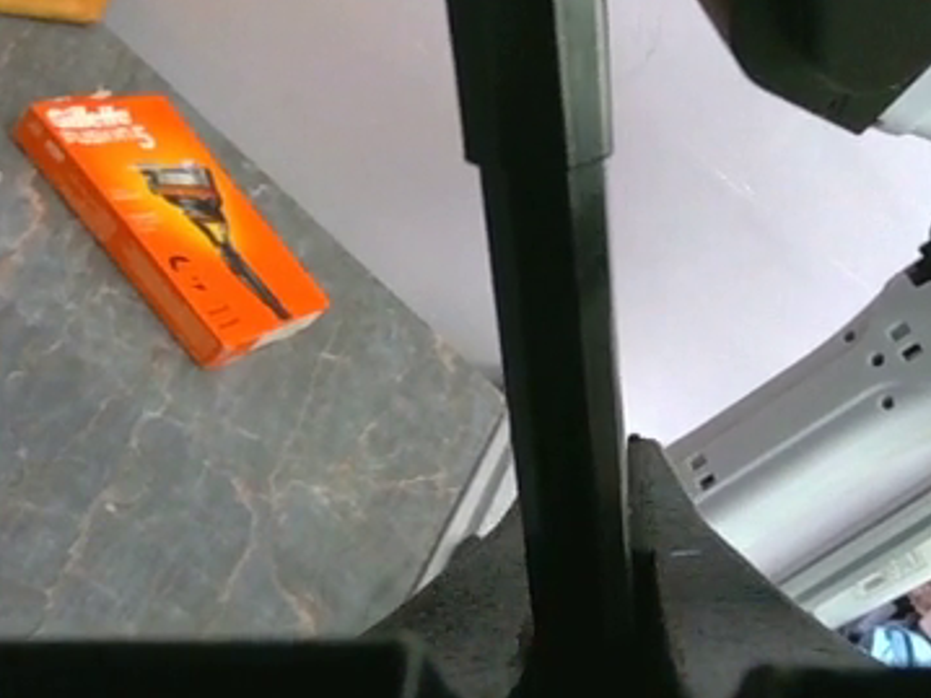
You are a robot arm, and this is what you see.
Operator: Looking at this picture, how long is the orange box?
(A) 31.2 cm
(B) 18.5 cm
Robot: (B) 18.5 cm
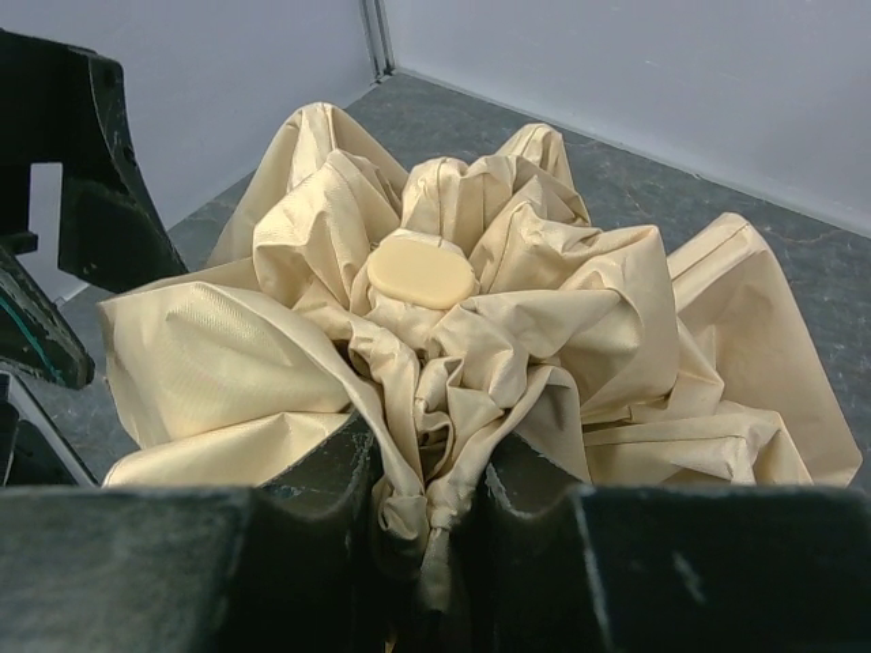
Operator: Looking at this picture, how long is the pale round knob?
Robot: 2.3 cm
